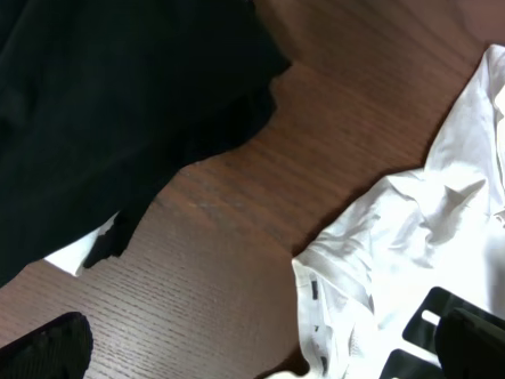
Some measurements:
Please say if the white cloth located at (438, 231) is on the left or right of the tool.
Right.

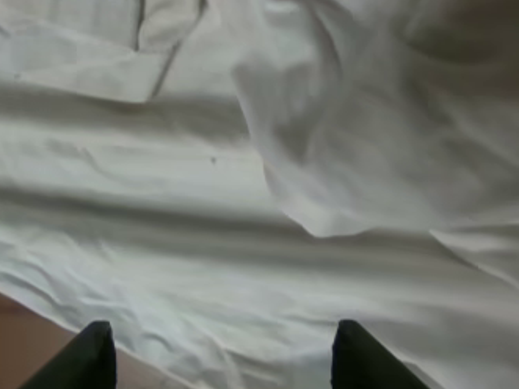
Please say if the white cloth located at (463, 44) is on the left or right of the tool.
Right.

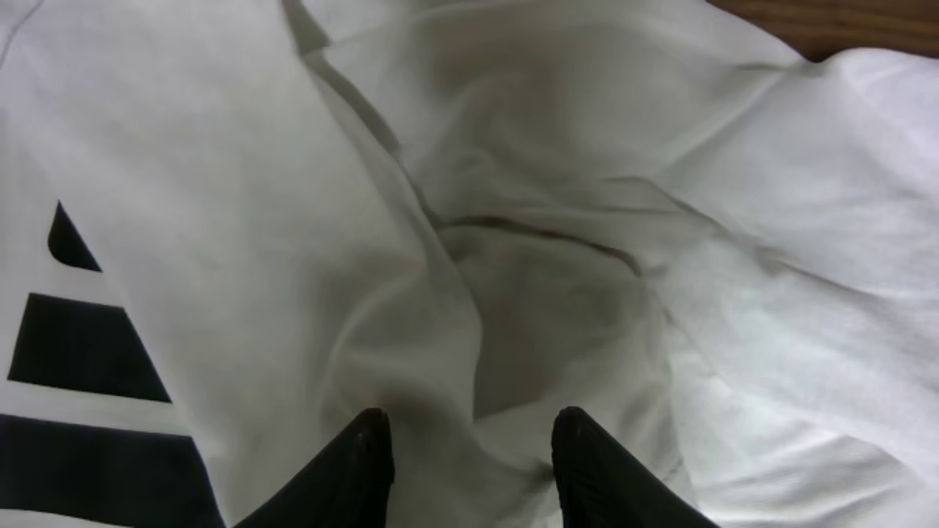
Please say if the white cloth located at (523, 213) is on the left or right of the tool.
Right.

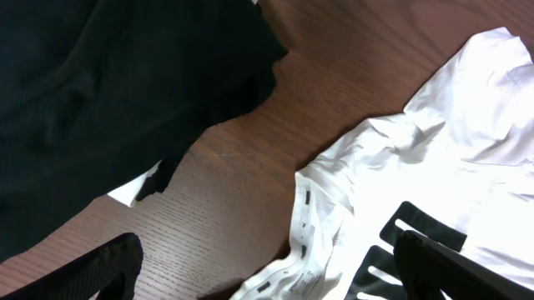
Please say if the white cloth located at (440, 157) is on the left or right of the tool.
Right.

